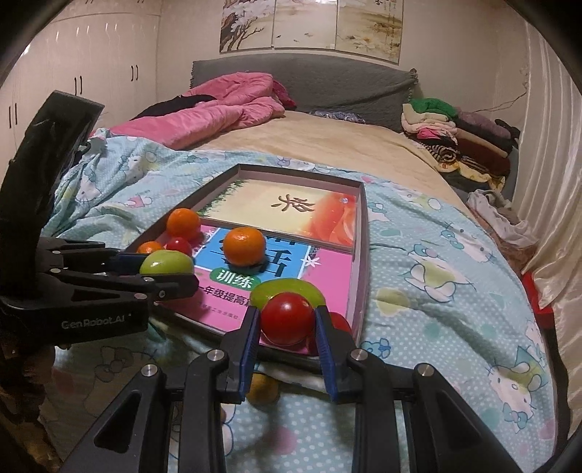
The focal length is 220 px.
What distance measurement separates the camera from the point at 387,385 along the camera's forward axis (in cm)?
6.0

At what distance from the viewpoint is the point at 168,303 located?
0.565ft

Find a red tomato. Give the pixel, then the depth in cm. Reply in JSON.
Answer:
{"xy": [287, 318], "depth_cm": 10.8}

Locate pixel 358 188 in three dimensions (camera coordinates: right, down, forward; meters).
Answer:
(0.114, -0.108, 0.341)

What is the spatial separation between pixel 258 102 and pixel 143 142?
1010mm

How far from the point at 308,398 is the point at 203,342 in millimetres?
83

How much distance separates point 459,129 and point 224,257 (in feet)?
5.634

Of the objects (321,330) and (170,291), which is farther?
(170,291)

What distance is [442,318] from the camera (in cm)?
17.3

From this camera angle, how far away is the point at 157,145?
0.425 meters

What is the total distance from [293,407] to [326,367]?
73 mm

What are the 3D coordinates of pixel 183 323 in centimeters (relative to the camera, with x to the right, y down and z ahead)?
(-7.5, 4.9, 14.1)

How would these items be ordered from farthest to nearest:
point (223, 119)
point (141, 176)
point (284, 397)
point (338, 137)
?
point (338, 137), point (223, 119), point (141, 176), point (284, 397)

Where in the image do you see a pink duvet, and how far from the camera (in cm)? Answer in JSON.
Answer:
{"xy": [218, 113], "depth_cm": 70.7}

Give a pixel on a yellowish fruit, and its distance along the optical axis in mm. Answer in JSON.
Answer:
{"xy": [262, 389], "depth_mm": 123}

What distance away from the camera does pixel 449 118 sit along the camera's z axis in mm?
1030

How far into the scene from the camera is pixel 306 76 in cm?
147.2

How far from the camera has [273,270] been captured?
0.707 feet

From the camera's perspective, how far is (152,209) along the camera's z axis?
26.4 cm

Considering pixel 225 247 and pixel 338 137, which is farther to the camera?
pixel 338 137
